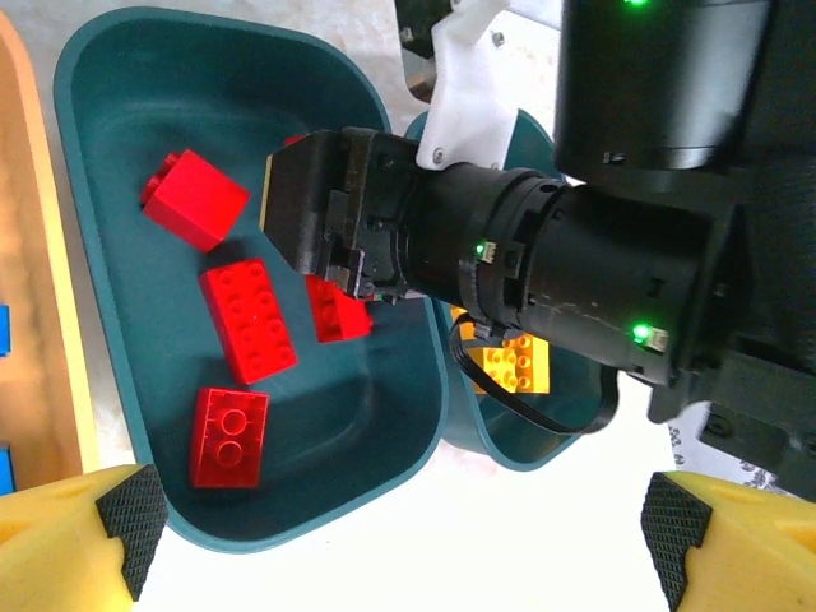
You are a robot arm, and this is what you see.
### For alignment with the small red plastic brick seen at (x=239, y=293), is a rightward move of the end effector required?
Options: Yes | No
No

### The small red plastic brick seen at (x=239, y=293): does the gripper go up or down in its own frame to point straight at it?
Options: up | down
down

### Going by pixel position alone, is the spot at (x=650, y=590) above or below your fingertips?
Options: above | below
below

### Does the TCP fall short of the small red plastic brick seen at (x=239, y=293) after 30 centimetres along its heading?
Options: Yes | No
No

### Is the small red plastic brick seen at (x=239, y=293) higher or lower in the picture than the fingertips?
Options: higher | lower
higher

